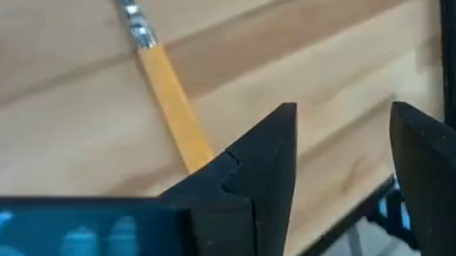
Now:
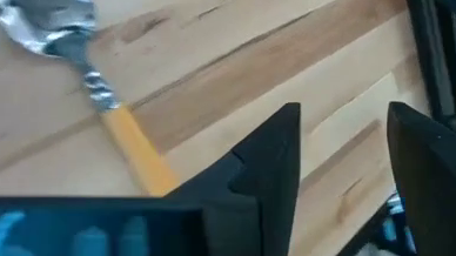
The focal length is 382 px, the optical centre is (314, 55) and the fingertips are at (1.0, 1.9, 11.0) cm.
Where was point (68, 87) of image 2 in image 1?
[109, 17]
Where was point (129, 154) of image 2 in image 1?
[159, 96]
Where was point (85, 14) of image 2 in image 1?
out of view
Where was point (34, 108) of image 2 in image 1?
[74, 34]
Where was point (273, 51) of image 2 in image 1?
[305, 11]
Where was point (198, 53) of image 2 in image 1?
[234, 2]
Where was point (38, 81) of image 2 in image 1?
[80, 7]
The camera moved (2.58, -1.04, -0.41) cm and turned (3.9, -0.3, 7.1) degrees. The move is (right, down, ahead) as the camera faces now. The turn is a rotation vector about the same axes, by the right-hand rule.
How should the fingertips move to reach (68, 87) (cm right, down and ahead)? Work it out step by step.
Match in image 1: (109, 17)
Lens distortion: small
With the camera's turn undone = (109, 17) rotated by (-3.9, 0.3, -7.1) degrees = (111, 68)
Shift in x = 111 − 68 = 43 px
Pixels from centre = 111 − 314 = -203 px
Depth = (focal length × move right − pixels from centre × move ahead) / shift = (382 × 2.58 − (-203) × (-0.41)) / 43 = (985.56 − 83.23) / 43 = 902.33 / 43 = 21.0 cm
Right of the camera ≈ -13.7 cm
Down from the camera ≈ 1.8 cm
From the fingertips = (right, down, depth) − fingertips = (-13.7, 1.8, 21.0) − (1.0, 1.9, 11.0) = (-14.7, -0.1, 10.0) cm
Between the fingers? no
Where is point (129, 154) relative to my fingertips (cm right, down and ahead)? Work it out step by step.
Match in image 1: (159, 96)
Lens distortion: small
With the camera's turn undone = (159, 96) rotated by (-3.9, 0.3, -7.1) degrees = (167, 141)
Shift in x = 167 − 129 = 38 px
Pixels from centre = 167 − 314 = -147 px
Depth = (focal length × move right − pixels from centre × move ahead) / shift = (382 × 2.58 − (-147) × (-0.41)) / 38 = (985.56 − 60.27) / 38 = 925.29 / 38 = 24.3 cm
Right of the camera = (x − centre x) × depth / focal length = (129 − 314) × 24.3 / 382 = -11.8 cm
Down from the camera = (y − centre y) × depth / focal length = (154 − 55) × 24.3 / 382 = 6.3 cm
From the fingertips = (right, down, depth) − fingertips = (-11.8, 6.3, 24.3) − (1.0, 1.9, 11.0) = (-12.8, 4.4, 13.3) cm
Between the fingers? no
